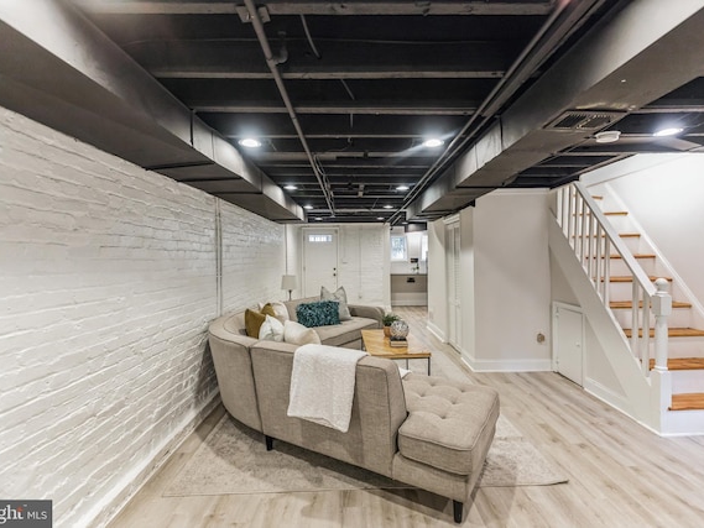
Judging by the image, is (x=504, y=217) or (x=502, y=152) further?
(x=504, y=217)

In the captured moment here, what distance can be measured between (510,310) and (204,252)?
11.1 ft

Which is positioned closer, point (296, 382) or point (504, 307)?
point (296, 382)

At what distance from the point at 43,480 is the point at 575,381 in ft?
13.9

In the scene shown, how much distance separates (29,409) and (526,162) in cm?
301

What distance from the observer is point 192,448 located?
2.44 metres

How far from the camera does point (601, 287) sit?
10.5 feet

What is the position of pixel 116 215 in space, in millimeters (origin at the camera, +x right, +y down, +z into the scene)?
(-1318, -272, 1916)

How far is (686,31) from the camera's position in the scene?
98cm

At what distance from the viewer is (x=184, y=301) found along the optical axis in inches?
105

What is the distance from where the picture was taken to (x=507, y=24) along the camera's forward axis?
4.56 feet

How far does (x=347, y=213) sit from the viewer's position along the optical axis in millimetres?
6514

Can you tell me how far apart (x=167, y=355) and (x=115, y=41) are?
1.88 meters

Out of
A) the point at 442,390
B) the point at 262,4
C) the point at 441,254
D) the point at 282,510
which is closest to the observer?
the point at 262,4

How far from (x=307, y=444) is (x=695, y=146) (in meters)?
3.54

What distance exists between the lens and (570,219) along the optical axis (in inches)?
141

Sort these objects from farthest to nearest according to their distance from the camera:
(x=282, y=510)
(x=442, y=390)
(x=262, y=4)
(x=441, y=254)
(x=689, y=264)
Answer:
(x=441, y=254), (x=689, y=264), (x=442, y=390), (x=282, y=510), (x=262, y=4)

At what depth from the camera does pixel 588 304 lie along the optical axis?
10.4ft

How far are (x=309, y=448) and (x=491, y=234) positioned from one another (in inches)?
119

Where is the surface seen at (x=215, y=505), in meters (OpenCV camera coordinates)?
(-0.74, 1.33, 1.85)

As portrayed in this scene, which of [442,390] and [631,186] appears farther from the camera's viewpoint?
[631,186]

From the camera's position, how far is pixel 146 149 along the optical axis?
1.89 metres

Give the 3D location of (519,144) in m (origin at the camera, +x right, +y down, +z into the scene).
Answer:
(1.00, -0.72, 1.96)
